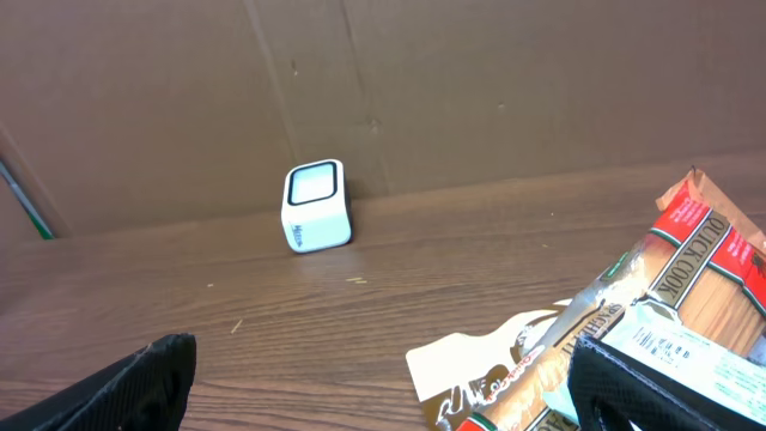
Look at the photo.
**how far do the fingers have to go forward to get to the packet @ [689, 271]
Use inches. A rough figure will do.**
Approximately 5 inches.

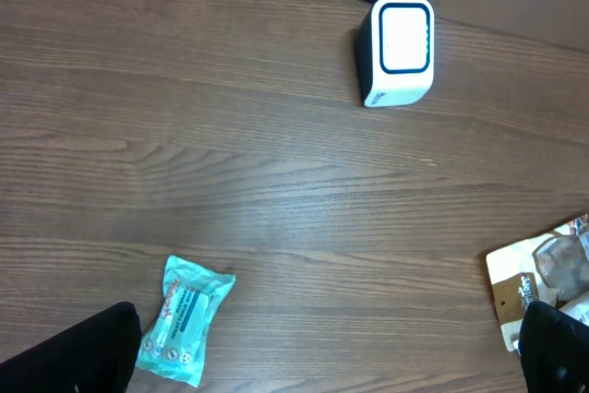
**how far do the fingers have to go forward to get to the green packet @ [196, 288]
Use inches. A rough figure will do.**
Approximately 10 inches.

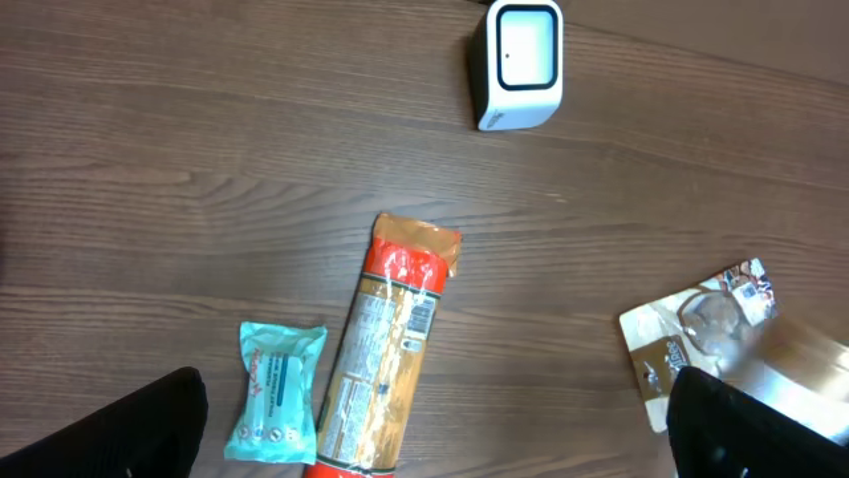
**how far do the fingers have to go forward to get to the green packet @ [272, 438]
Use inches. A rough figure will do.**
Approximately 8 inches.

